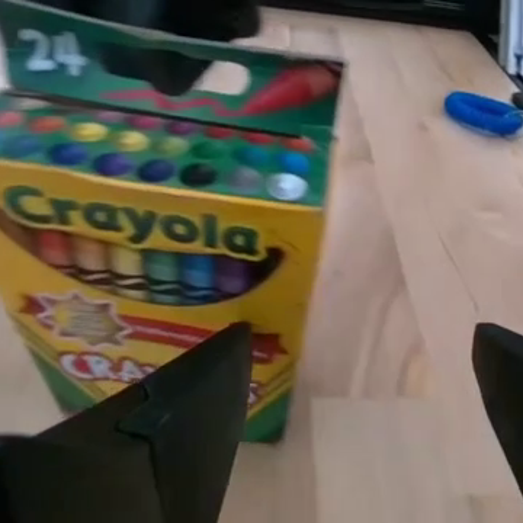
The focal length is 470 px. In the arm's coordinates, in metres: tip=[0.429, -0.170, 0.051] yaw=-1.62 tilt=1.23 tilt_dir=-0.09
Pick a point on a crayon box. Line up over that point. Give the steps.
Crayon box: pixel (137, 189)
Spot straight below the gripper: (335, 470)
Offset right in the image ≈ -0.048 m
Offset up in the image ≈ 0.001 m
Image right, in the arm's axes = (cos(yaw), sin(yaw)) = (cos(-1.62), sin(-1.62)) = (-0.049, -0.999)
Image up, in the arm's axes = (-sin(yaw), cos(yaw)) = (0.999, -0.049)
Move = offset right · image right + offset up · image up = -0.048 · (-0.049, -0.999) + 0.001 · (0.999, -0.049) = (0.003, 0.048) m
New position = tip + move = (0.429, -0.170) + (0.003, 0.048) = (0.432, -0.122) m
Distance to move = √(0.003² + 0.048²) = 0.048 m
Lined up before the move (within 0.02 m)? 0.048 ≥ 0.02, so no
